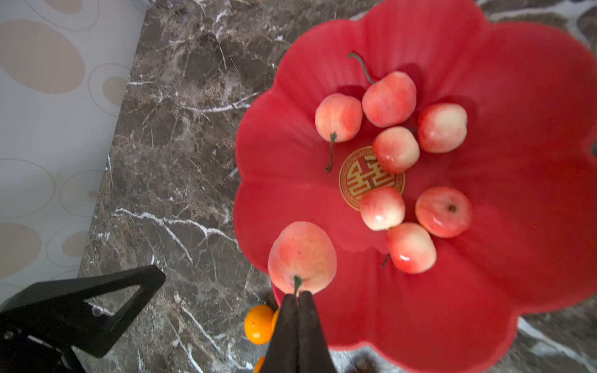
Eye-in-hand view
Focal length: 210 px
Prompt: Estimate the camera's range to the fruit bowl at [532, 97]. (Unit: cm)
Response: 12.8 cm.

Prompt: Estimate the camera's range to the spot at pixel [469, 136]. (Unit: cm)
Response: 16.2 cm.

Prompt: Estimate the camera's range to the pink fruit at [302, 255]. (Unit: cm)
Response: 11.6 cm.

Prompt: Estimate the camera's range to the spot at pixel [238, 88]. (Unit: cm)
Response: 29.0 cm.

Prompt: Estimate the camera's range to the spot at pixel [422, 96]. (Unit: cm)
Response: 18.0 cm.

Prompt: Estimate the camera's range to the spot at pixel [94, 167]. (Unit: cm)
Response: 46.6 cm.

